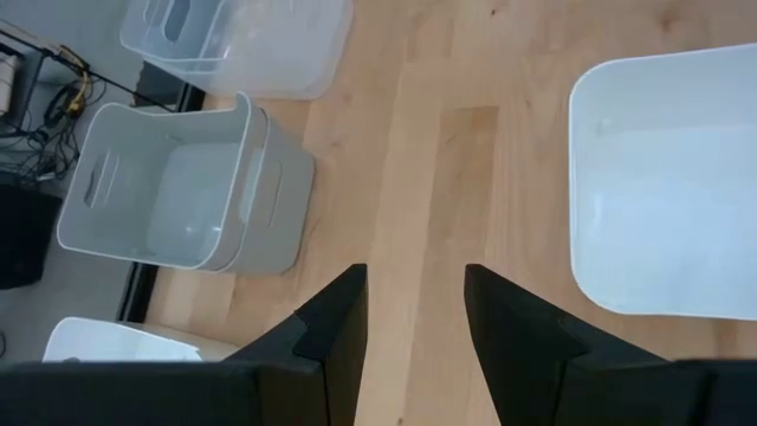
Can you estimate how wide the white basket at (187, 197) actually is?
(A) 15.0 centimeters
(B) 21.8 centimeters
A
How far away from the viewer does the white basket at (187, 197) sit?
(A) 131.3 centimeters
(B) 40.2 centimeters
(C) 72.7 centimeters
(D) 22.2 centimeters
B
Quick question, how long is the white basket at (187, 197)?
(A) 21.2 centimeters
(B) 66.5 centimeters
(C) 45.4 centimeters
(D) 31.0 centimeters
A
